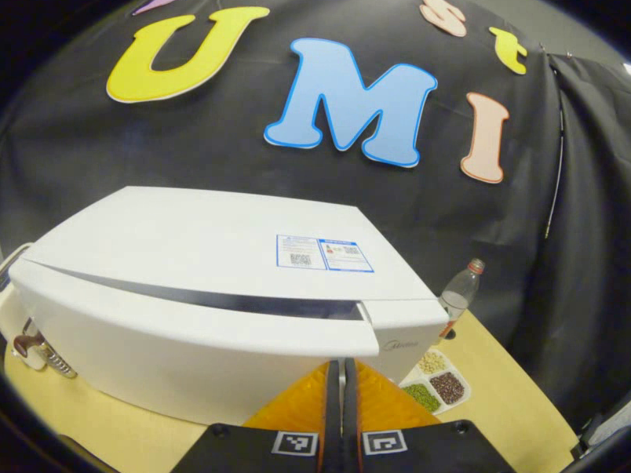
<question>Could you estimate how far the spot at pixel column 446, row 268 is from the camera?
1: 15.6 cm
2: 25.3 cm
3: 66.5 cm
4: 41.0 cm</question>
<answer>3</answer>
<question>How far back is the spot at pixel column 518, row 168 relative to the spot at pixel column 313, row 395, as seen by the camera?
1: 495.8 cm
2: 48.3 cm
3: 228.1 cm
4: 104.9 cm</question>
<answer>2</answer>
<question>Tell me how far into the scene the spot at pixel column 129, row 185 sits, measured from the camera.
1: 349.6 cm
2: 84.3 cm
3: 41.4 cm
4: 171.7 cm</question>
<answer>3</answer>
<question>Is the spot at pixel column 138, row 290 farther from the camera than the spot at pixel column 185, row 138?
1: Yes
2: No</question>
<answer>2</answer>
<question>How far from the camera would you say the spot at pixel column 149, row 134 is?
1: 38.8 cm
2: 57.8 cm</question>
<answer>1</answer>
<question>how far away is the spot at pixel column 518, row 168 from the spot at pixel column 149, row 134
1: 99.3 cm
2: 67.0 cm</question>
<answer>1</answer>
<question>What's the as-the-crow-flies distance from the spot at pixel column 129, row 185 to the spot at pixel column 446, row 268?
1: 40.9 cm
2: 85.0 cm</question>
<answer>2</answer>
